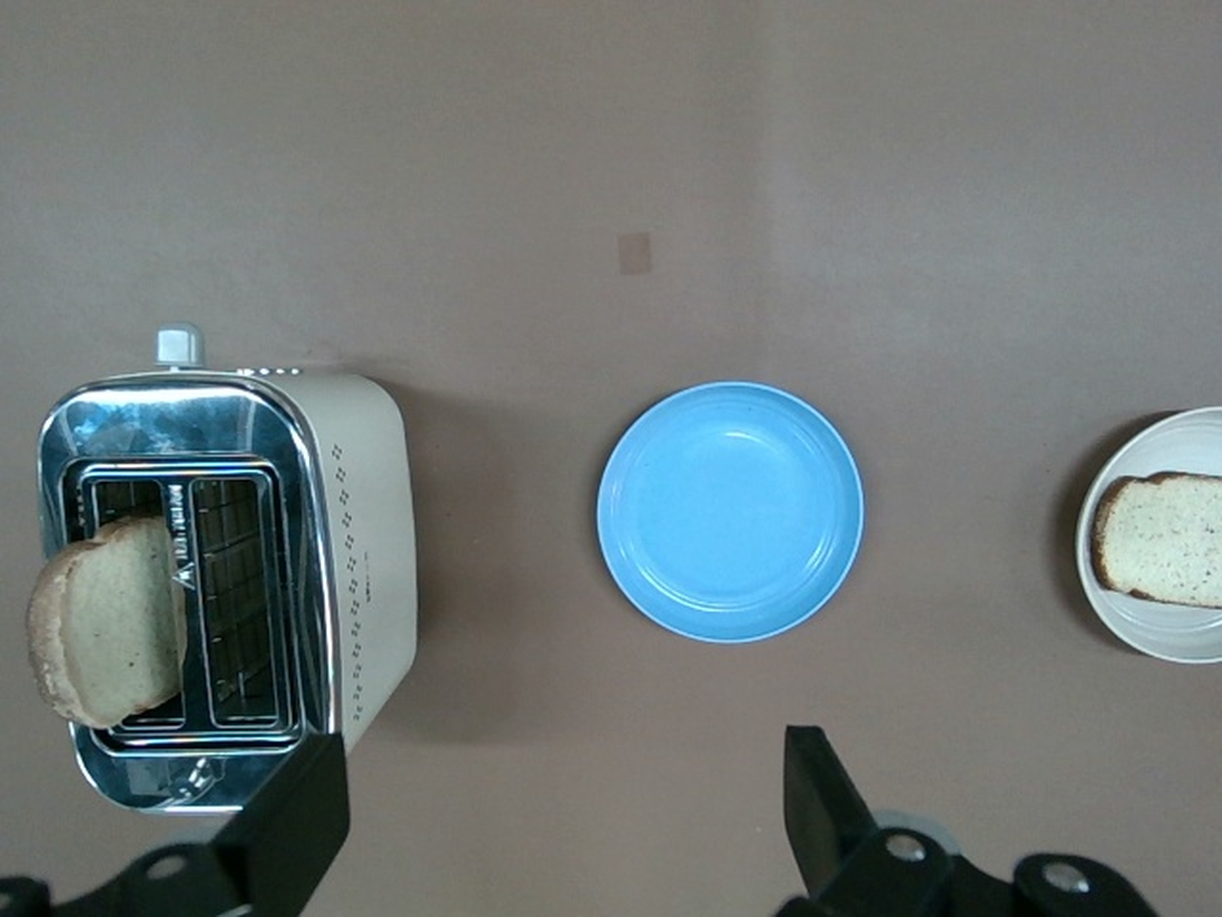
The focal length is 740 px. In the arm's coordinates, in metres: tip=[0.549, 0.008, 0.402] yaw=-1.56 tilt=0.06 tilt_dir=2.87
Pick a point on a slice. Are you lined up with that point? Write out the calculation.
Slice: at (107, 619)
Spot straight below the gripper: (612, 475)
Gap right in the picture ~ -0.256 m
Gap up in the picture ~ -0.042 m
Picture right, in the arm's axes = (cos(yaw), sin(yaw)) = (cos(-1.56), sin(-1.56)) = (0.011, -1.000)
Picture up, in the arm's axes = (-sin(yaw), cos(yaw)) = (1.000, 0.011)
Move = gap right * picture right + gap up * picture up = -0.256 * (0.011, -1.000) + (-0.042) * (1.000, 0.011) = (-0.045, 0.256) m
Target = tip + move = (0.549, 0.008) + (-0.045, 0.256) = (0.504, 0.264) m
Distance to move = sqrt((-0.045)**2 + 0.256**2) = 0.260 m
Lined up (within 0.02 m)? 0.260 >= 0.02, so no
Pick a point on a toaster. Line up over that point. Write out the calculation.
Toaster: at (273, 472)
Spot straight below the gripper: (612, 475)
Gap right in the picture ~ -0.174 m
Gap up in the picture ~ 0.030 m
Picture right, in the arm's axes = (cos(yaw), sin(yaw)) = (cos(-1.56), sin(-1.56)) = (0.011, -1.000)
Picture up, in the arm's axes = (-sin(yaw), cos(yaw)) = (1.000, 0.011)
Move = gap right * picture right + gap up * picture up = -0.174 * (0.011, -1.000) + 0.030 * (1.000, 0.011) = (0.028, 0.174) m
Target = tip + move = (0.549, 0.008) + (0.028, 0.174) = (0.577, 0.182) m
Distance to move = sqrt(0.028**2 + 0.174**2) = 0.176 m
Lined up before the move (within 0.02 m)? 0.176 >= 0.02, so no
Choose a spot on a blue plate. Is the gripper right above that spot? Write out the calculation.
Blue plate: at (732, 507)
Spot straight below the gripper: (612, 475)
Gap right in the picture ~ 0.091 m
Gap up in the picture ~ -0.028 m
Picture right, in the arm's axes = (cos(yaw), sin(yaw)) = (cos(-1.56), sin(-1.56)) = (0.011, -1.000)
Picture up, in the arm's axes = (-sin(yaw), cos(yaw)) = (1.000, 0.011)
Move = gap right * picture right + gap up * picture up = 0.091 * (0.011, -1.000) + (-0.028) * (1.000, 0.011) = (-0.027, -0.091) m
Target = tip + move = (0.549, 0.008) + (-0.027, -0.091) = (0.522, -0.083) m
Distance to move = sqrt((-0.027)**2 + (-0.091)**2) = 0.095 m
Lined up (within 0.02 m)? 0.095 >= 0.02, so no
